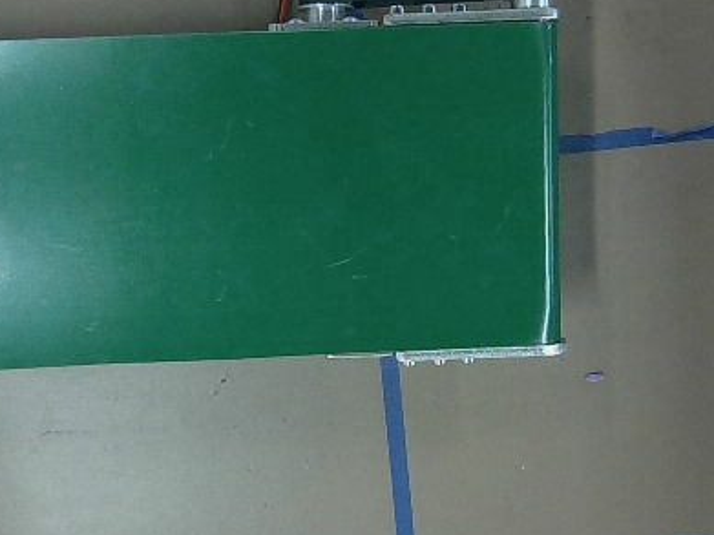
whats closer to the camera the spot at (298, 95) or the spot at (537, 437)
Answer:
the spot at (298, 95)
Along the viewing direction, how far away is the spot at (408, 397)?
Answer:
476 millimeters
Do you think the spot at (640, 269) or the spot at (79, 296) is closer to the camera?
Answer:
the spot at (79, 296)
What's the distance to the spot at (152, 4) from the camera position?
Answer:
440 millimeters
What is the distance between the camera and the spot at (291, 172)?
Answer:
383 millimeters
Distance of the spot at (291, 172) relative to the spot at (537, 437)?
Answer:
216 millimeters
